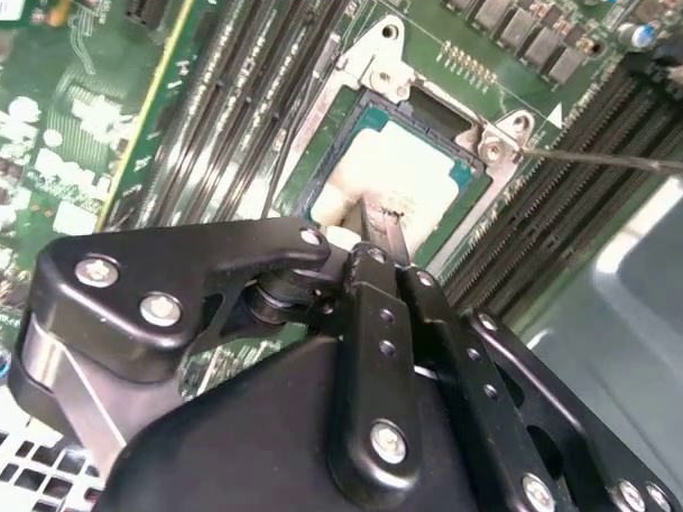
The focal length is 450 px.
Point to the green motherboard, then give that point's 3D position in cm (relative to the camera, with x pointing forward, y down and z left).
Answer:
(86, 131), at (15.4, -4.4, 8.9)

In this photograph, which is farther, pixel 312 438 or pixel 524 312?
pixel 524 312

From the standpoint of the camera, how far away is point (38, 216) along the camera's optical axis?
16.8 cm

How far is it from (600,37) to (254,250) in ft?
0.445

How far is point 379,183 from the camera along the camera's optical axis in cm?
15.7

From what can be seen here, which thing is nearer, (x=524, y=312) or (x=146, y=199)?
(x=146, y=199)

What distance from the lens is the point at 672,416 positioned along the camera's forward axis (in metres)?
0.133

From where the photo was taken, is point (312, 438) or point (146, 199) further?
point (146, 199)

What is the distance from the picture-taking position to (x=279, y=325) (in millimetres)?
112

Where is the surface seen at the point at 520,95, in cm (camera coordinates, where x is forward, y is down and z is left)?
(15.2, -5.6, -6.2)

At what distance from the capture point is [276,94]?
0.148 meters

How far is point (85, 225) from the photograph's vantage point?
0.170m

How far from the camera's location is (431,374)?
0.093 m

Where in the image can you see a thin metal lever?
(614, 159)

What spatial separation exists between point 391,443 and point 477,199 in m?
0.125

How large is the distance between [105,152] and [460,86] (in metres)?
0.127

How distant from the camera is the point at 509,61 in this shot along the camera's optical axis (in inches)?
5.79

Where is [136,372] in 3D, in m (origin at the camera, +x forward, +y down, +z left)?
(0.066, 0.017, 0.030)

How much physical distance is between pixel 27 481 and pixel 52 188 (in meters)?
0.154

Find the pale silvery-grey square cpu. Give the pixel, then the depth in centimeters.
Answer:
(404, 168), 15.6 centimeters
